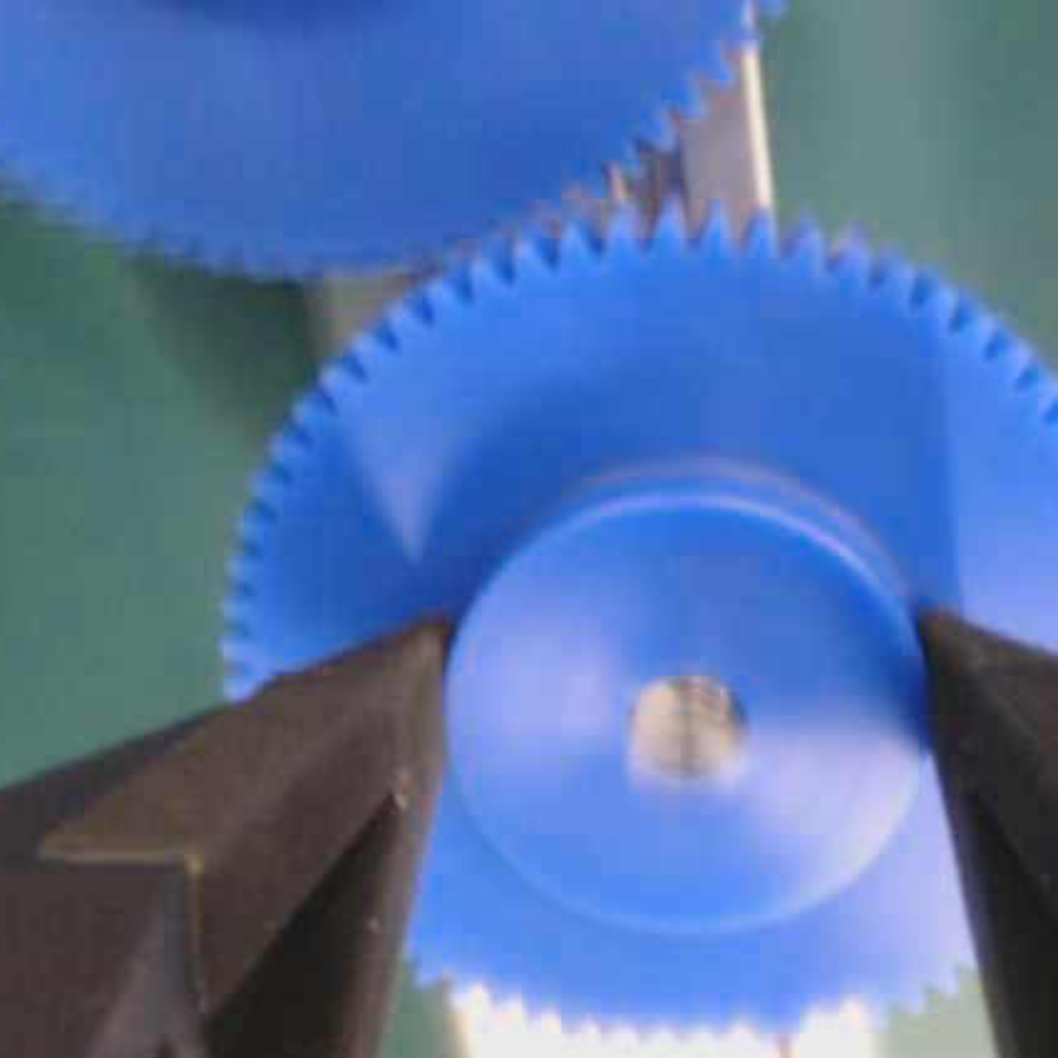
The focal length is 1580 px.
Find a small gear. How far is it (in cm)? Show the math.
Location: (723, 843)
Edge pixels: (452, 983), (895, 258)
Apparent size = √((895 − 452)² + (983 − 258)²) = 850 px
Physical size ≈ 9.1 cm
Distance from the camera = focal length × physical size ÷ apparent size = 1580 × 9.1 ÷ 850 = 16.9 cm
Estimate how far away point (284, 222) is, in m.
0.17
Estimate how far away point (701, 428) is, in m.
0.16
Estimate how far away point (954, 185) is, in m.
0.22
